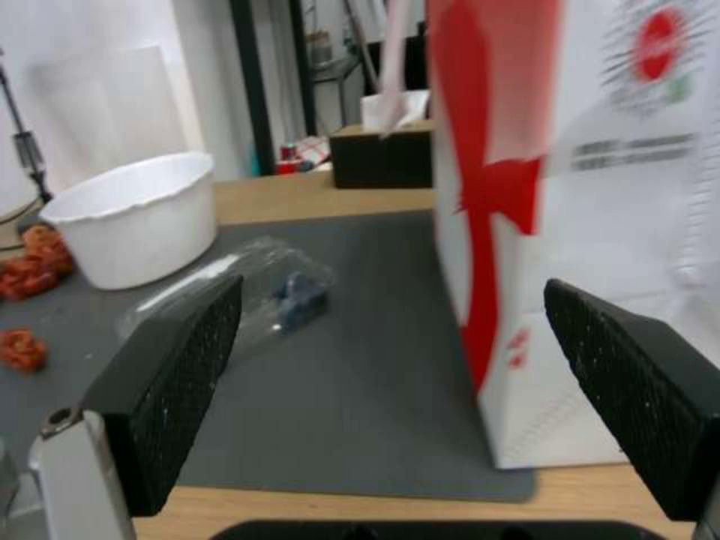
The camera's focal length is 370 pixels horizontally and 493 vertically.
What is the range offset of pixel (336, 271) behind pixel (521, 328)? [millimetres] Format: JSON -> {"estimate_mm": 267}
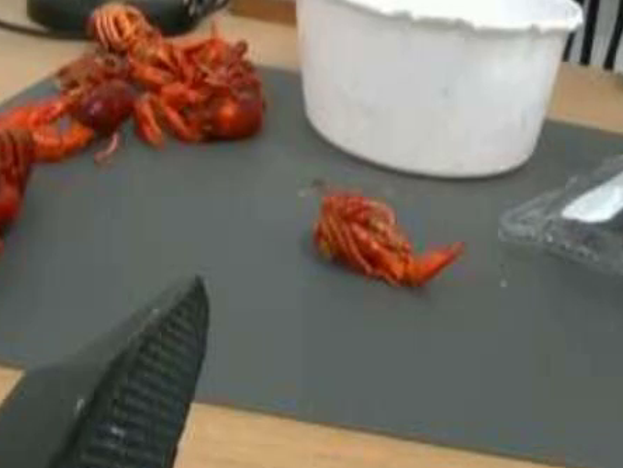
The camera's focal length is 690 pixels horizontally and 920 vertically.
What is the range offset of pixel (431, 111) behind pixel (357, 241)? [millimetres] Format: JSON -> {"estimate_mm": 89}
